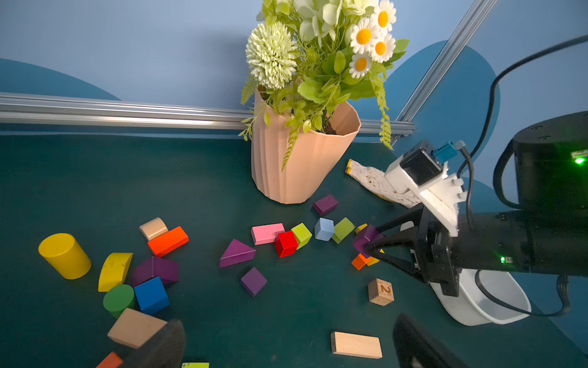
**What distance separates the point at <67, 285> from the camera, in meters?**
0.243

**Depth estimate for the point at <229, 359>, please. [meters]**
0.246

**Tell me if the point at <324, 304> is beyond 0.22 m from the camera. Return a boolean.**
True

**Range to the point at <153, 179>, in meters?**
0.382

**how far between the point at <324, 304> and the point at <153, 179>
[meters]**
0.366

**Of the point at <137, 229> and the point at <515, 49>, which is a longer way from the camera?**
point at <515, 49>

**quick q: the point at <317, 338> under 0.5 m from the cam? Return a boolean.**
True

